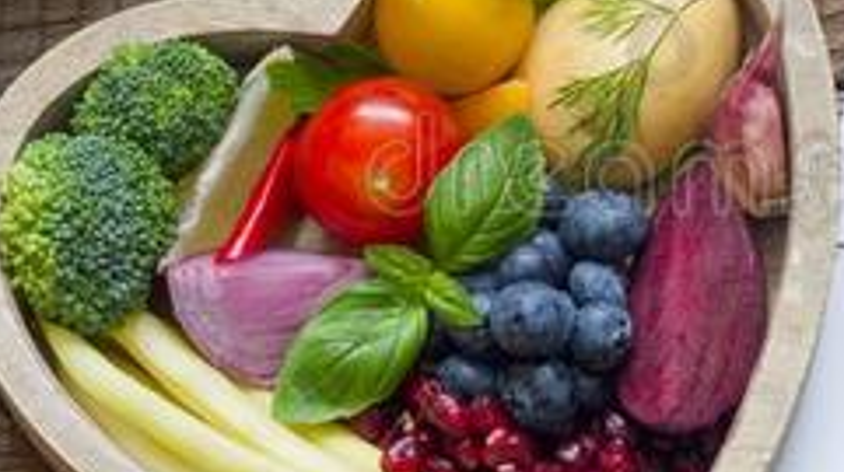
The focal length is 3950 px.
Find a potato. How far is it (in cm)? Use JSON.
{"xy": [646, 36], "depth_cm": 74.0}
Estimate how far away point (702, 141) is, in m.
0.75
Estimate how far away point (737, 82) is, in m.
0.74
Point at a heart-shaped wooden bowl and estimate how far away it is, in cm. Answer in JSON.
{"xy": [344, 15], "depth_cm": 74.2}
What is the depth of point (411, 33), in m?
0.74
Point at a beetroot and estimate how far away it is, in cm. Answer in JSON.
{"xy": [695, 309], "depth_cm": 72.7}
